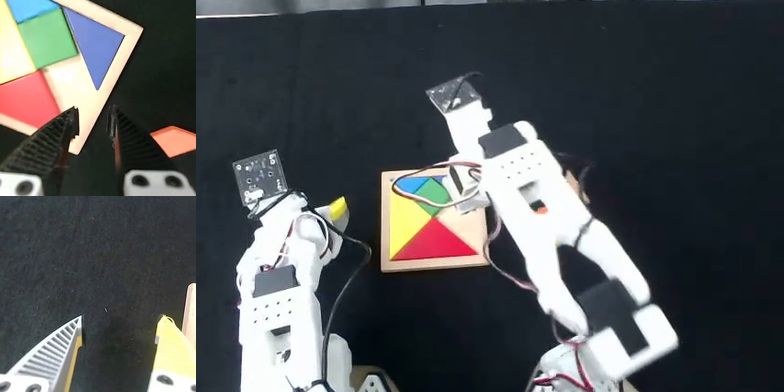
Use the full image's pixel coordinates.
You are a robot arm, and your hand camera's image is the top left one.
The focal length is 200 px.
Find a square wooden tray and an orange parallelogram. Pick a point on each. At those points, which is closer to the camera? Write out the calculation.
Square wooden tray: pixel (98, 17), depth: about 15.2 cm
Orange parallelogram: pixel (180, 140), depth: about 17.3 cm
Depths: 15.2 < 17.3
Closer: square wooden tray
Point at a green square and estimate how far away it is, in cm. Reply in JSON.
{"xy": [48, 38], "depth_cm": 15.7}
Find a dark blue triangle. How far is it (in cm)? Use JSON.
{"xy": [94, 42], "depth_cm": 15.6}
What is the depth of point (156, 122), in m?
0.181
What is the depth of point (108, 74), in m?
0.162
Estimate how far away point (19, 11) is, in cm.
15.2
